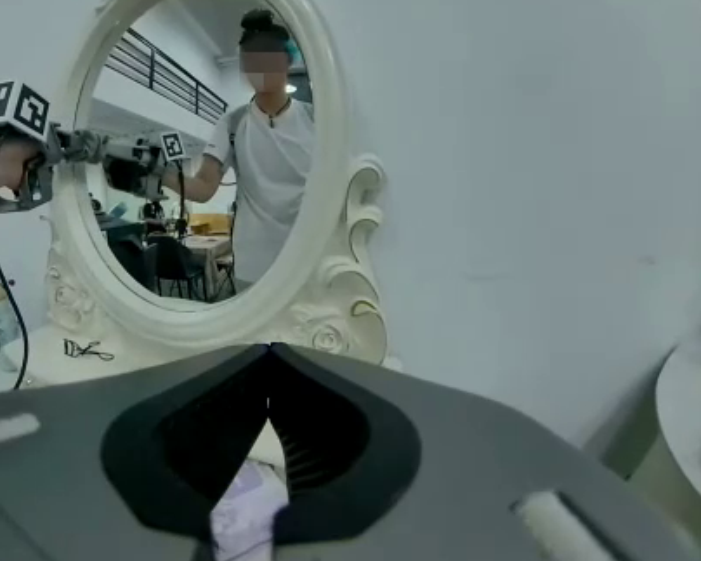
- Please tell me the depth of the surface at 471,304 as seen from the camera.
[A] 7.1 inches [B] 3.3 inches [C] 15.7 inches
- C
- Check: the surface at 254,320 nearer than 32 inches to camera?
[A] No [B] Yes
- B
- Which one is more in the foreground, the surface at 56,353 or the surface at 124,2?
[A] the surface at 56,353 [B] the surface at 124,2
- B
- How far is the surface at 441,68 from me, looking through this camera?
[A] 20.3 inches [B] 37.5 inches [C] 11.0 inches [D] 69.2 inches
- C
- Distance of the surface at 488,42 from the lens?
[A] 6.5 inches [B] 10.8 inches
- B
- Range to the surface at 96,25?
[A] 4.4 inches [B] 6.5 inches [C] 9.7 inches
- B
